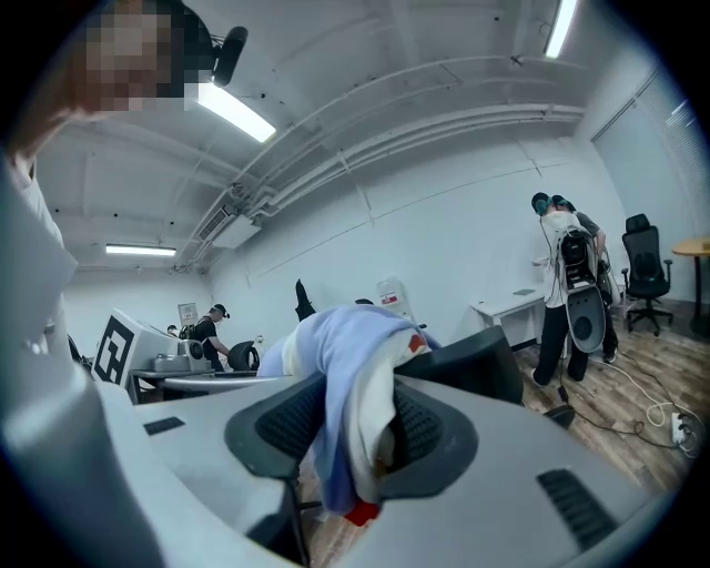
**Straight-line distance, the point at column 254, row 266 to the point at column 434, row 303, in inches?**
Somewhere around 117.2 inches.

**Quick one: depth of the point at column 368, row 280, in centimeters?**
I'd estimate 205.5 centimeters.

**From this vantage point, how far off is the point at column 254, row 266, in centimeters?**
I'd estimate 277.1 centimeters.

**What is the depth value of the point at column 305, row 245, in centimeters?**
Somewhere near 236.0 centimeters.

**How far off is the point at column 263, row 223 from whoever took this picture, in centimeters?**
It's 266.0 centimeters away.

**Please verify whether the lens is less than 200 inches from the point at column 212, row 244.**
Yes.

